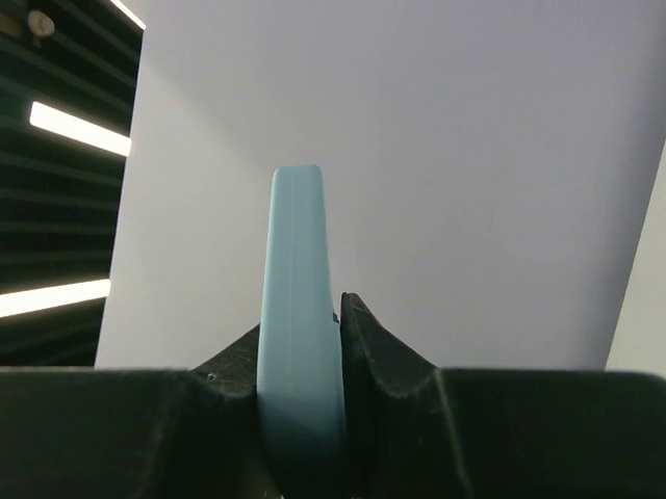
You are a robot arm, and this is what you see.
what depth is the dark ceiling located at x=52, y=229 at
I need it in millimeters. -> 2374 mm
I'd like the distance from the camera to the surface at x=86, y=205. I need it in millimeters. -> 2572 mm
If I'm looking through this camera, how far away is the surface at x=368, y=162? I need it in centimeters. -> 74.1 cm
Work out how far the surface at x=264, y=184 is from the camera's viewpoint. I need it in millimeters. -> 765 mm
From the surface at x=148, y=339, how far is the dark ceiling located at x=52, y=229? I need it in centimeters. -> 203.6 cm
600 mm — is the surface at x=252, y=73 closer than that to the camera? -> no
